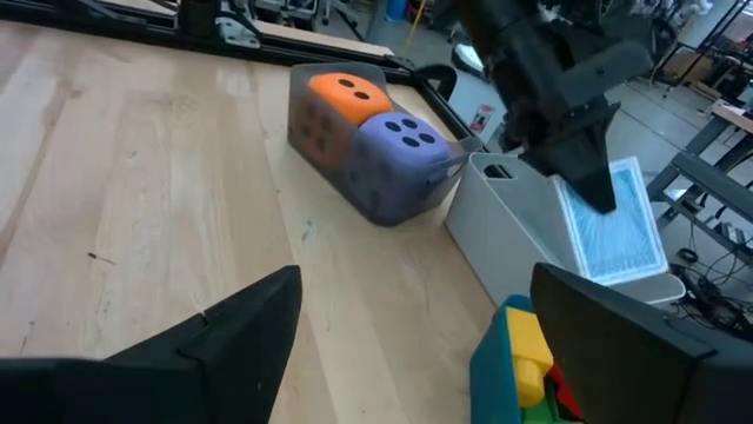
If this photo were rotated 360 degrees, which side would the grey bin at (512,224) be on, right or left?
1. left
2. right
2. right

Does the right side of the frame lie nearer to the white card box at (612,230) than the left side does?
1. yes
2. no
1. yes

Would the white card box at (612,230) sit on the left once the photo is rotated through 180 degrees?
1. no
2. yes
2. yes

